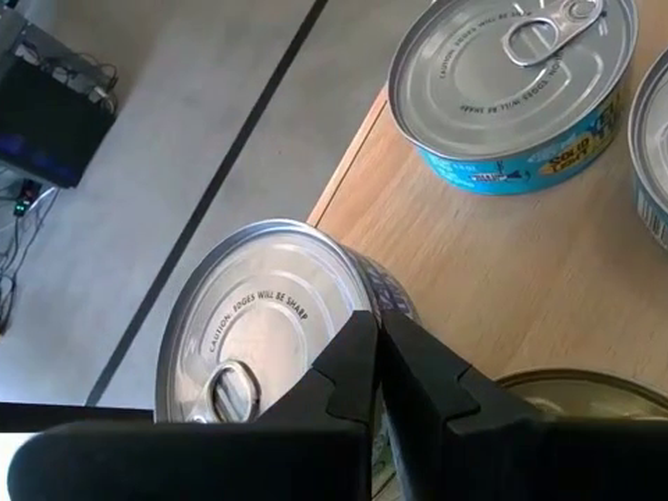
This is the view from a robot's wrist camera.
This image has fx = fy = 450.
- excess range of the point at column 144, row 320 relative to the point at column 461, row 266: 156.7 cm.
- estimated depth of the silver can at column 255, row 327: 13.1 cm.
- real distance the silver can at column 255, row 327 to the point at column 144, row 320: 177.9 cm.
